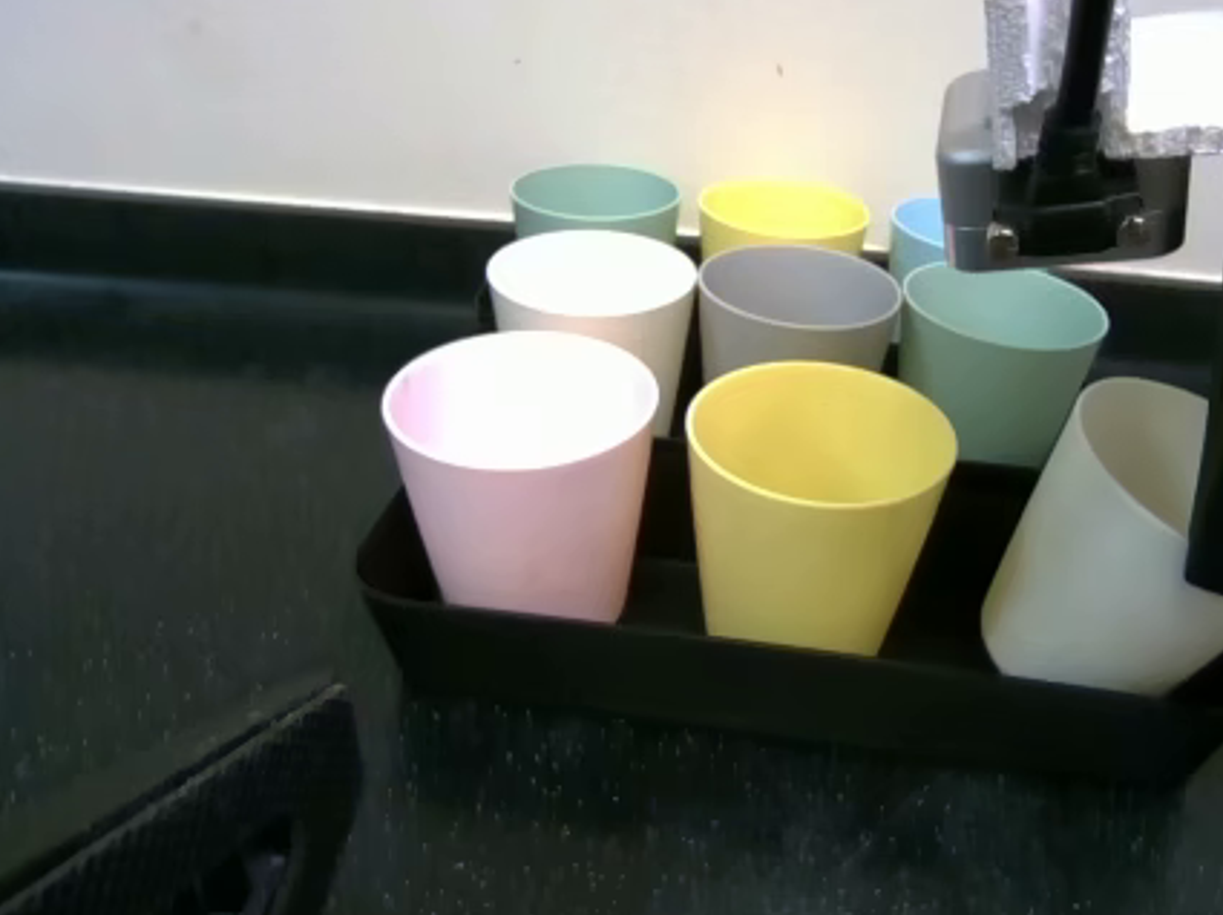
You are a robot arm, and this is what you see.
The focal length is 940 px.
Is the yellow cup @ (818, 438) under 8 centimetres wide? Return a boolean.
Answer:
True
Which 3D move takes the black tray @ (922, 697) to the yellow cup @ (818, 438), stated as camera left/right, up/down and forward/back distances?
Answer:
Left 2.5 centimetres, up 7.1 centimetres, forward 4.0 centimetres.
